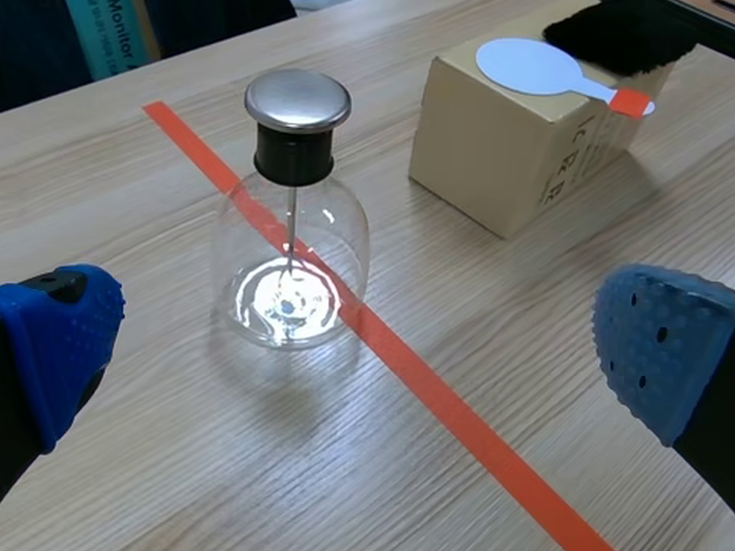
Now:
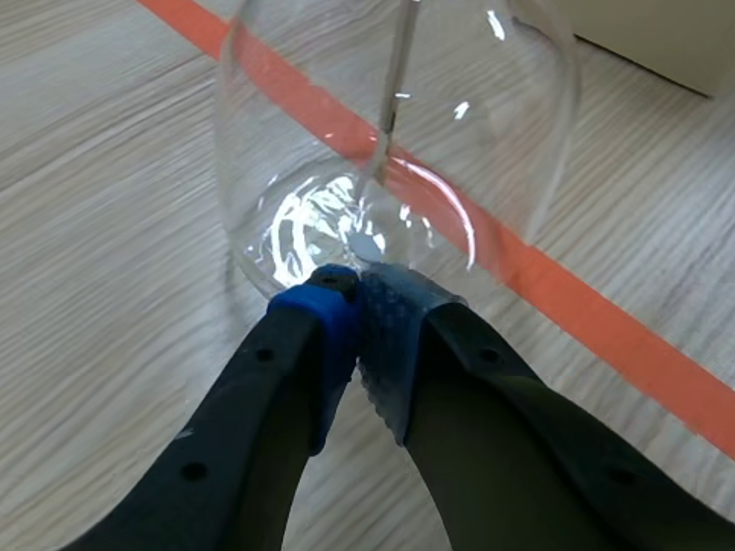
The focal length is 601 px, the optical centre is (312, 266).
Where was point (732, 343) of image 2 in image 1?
[464, 370]
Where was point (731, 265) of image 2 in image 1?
[479, 332]
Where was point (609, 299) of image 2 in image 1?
[406, 343]
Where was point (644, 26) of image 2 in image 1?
[469, 195]
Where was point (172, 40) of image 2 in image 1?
[203, 182]
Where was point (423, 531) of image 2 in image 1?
[284, 438]
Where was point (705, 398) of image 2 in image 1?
[439, 394]
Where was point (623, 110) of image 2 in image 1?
[450, 242]
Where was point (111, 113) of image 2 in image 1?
[164, 223]
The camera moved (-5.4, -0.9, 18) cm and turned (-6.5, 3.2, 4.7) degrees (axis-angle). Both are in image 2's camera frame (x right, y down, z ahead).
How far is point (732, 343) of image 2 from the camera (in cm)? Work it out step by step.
Match in image 1: (464, 370)
Lens distortion: small
Corrected for the turn = (464, 370) rotated by (6.5, -3.2, -4.7) degrees = (432, 289)
Disparity in x = 432 - 732 = -300 px
Pixels from centre = 432 - 312 = 120 px
Depth = (focal length * move right - pixels from centre * move ahead) / disparity = (601 * (-5.4) - 120 * 18) / (-300) = (-3245.4 - 2160) / (-300) = -5405.4 / (-300) = 18.0 cm
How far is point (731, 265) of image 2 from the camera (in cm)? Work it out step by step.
Match in image 1: (479, 332)
Lens distortion: small
Corrected for the turn = (479, 332) rotated by (6.5, -3.2, -4.7) degrees = (445, 251)
Disparity in x = 445 - 731 = -286 px
Pixels from centre = 445 - 312 = 133 px
Depth = (focal length * move right - pixels from centre * move ahead) / disparity = (601 * (-5.4) - 133 * 18) / (-286) = (-3245.4 - 2394) / (-286) = -5639.4 / (-286) = 19.7 cm
